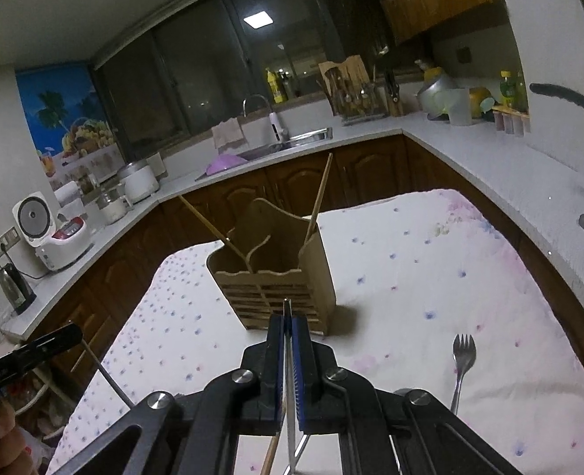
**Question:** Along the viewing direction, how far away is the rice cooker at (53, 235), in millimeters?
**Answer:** 905

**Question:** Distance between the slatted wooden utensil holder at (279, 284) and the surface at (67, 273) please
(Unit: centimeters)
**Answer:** 116.2

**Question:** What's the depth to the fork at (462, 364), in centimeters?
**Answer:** 24.1

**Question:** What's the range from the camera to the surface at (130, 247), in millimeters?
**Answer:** 1245

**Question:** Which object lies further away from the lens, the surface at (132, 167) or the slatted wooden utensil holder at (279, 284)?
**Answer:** surface at (132, 167)

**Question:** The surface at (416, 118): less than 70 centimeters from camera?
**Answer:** no

